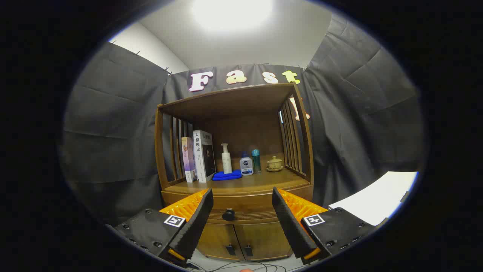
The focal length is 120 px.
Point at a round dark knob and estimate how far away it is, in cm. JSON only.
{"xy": [228, 215], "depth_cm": 31.6}
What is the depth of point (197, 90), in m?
1.272
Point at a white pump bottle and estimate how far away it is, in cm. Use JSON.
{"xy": [226, 159], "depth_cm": 62.8}
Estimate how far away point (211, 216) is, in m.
0.348
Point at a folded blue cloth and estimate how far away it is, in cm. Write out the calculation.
Position in the image: (226, 175)
Edges: (212, 176), (241, 174)
Size in pixels = √((241 − 212)² + (176 − 174)²) = 29 px
Physical size ≈ 13.6 cm
Distance from the camera = focal length × physical size ÷ size in pixels = 120 × 13.6 ÷ 29 = 56.3 cm
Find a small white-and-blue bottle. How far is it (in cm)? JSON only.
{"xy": [246, 164], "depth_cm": 60.3}
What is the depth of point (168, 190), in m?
0.378
